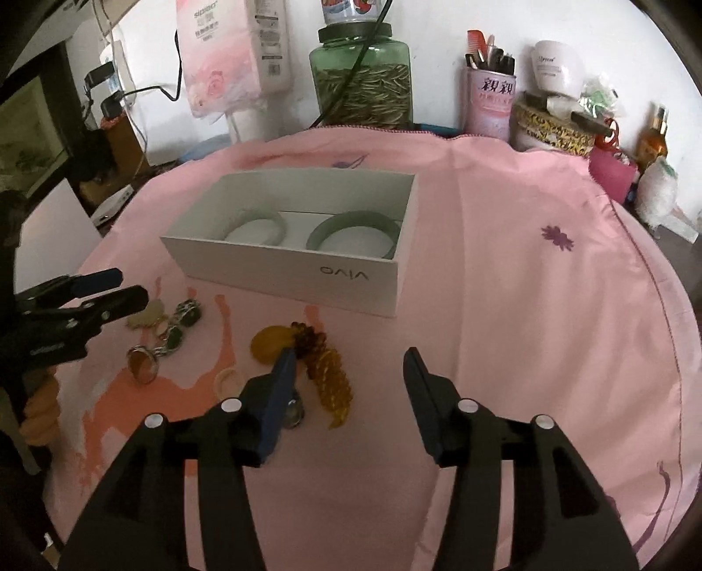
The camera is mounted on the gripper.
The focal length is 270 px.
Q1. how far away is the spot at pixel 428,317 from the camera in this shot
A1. The camera is 0.156 meters from the spot at pixel 428,317.

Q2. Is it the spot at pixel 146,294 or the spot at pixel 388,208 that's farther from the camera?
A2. Farther: the spot at pixel 388,208

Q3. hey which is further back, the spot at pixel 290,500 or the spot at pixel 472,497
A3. The spot at pixel 290,500 is deeper.

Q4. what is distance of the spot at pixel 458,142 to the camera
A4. I'd say 0.263 meters.

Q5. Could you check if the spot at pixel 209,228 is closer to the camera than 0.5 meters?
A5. Yep

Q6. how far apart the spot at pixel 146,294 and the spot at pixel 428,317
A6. Best guess: 0.187 meters.

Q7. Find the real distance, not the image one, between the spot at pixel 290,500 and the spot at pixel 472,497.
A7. I get 0.099 meters.

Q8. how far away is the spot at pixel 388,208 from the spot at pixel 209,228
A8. Roughly 0.163 meters in a straight line.

